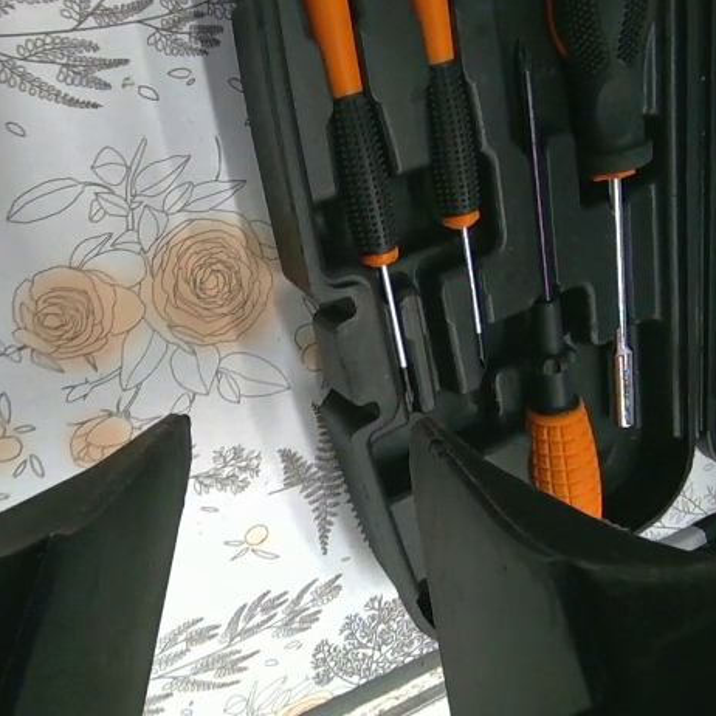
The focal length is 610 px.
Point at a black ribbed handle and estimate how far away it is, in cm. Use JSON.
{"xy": [361, 161], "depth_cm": 15.6}
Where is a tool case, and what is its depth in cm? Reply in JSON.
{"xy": [709, 375], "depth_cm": 24.0}
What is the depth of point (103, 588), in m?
0.089
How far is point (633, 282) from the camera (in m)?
0.221
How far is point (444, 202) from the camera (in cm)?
17.2
